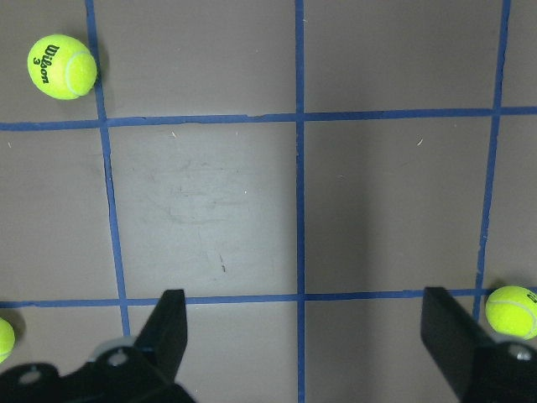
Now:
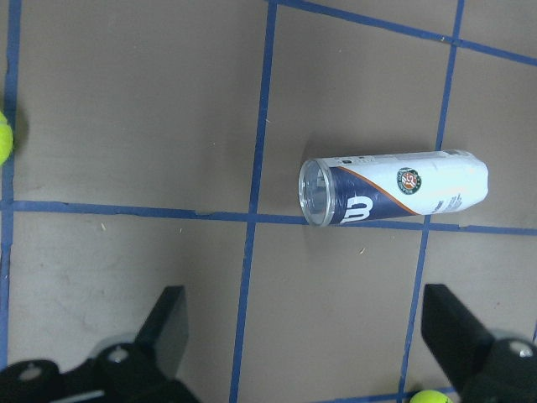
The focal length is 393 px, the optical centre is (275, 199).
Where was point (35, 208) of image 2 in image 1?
[122, 123]
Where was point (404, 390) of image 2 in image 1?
[483, 286]
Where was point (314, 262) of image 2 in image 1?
[367, 156]
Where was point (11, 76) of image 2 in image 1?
[90, 18]
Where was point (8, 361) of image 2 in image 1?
[120, 244]
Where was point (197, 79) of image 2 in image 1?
out of view
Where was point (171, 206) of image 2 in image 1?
[226, 112]
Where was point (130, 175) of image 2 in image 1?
[189, 88]
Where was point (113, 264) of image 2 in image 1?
[186, 166]
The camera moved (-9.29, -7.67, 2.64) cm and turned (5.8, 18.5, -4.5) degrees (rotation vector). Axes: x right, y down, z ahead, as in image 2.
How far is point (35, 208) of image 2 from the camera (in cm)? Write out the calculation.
In image 1: (122, 123)
Lens distortion: small
With the camera's turn undone = (122, 123) rotated by (-5.8, -18.5, 4.5) degrees = (-40, 133)
Shift in x = -40 − 35 = -75 px
Pixels from centre = -40 − 275 = -315 px
Depth = (focal length × move right − pixels from centre × move ahead) / shift = (393 × (-9.29) − (-315) × 2.64) / (-75) = (-3650.97 − (-831.6)) / (-75) = -2819.37 / (-75) = 37.6 cm
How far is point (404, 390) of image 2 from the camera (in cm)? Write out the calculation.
In image 1: (483, 286)
Lens distortion: small
With the camera's turn undone = (483, 286) rotated by (-5.8, -18.5, 4.5) degrees = (335, 328)
Shift in x = 335 − 404 = -69 px
Pixels from centre = 335 − 275 = 60 px
Depth = (focal length × move right − pixels from centre × move ahead) / shift = (393 × (-9.29) − 60 × 2.64) / (-69) = (-3650.97 − 158.4) / (-69) = -3809.37 / (-69) = 55.2 cm
